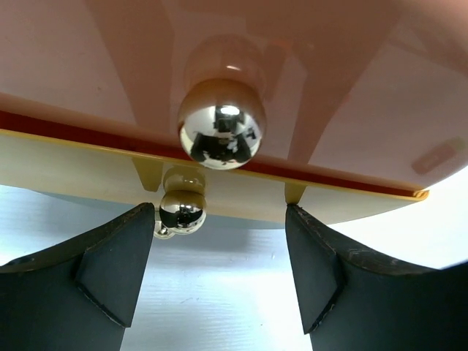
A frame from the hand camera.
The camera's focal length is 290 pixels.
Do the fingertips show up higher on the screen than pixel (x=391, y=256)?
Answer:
Yes.
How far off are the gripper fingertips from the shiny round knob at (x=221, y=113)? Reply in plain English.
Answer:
Straight-line range from the fingertips to the shiny round knob at (x=221, y=113): 8.5 centimeters.
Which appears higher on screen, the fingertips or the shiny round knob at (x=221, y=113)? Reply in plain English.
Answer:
In the picture, the shiny round knob at (x=221, y=113) appears higher than the fingertips.
